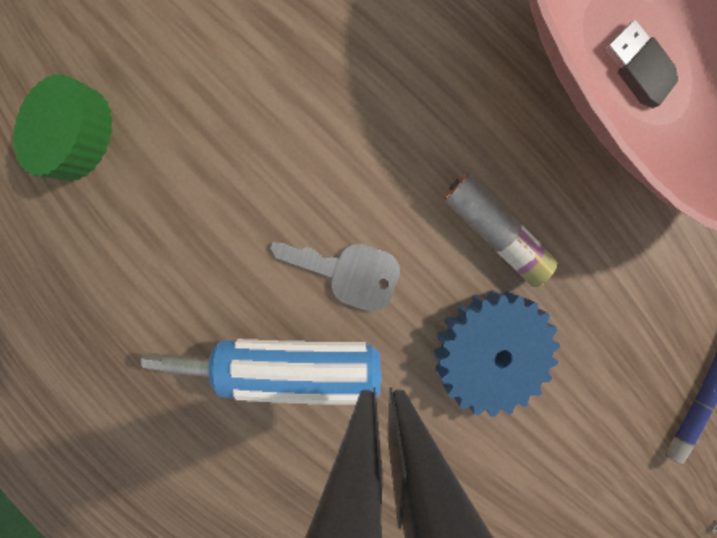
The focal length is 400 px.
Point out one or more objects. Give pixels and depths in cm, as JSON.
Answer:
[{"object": "cap", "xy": [62, 128], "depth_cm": 12.3}, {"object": "bowl", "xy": [698, 12], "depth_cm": 12.9}, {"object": "plug", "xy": [643, 65], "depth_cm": 13.3}, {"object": "gear", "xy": [481, 345], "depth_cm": 14.3}, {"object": "key", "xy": [350, 273], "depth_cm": 15.0}, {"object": "screwdriver", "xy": [280, 370], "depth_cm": 13.3}]

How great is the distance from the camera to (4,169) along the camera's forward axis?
0.146 m

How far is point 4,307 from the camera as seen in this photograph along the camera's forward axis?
0.502 feet

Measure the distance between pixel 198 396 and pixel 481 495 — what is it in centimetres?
13.6

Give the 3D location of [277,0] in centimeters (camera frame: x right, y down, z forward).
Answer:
(-3.5, -11.2, 14.1)

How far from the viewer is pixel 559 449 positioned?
0.163 meters

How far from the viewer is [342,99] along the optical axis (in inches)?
5.75

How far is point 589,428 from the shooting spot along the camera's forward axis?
162 millimetres

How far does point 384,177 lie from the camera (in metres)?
0.149

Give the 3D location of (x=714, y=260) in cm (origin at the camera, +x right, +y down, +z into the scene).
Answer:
(19.0, 0.0, 15.5)

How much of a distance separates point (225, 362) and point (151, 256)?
2.22 inches

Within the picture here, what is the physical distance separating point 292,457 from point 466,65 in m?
0.181

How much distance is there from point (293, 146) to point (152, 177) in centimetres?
6.1

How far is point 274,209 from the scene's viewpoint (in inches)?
5.91

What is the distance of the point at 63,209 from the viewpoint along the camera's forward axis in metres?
0.149
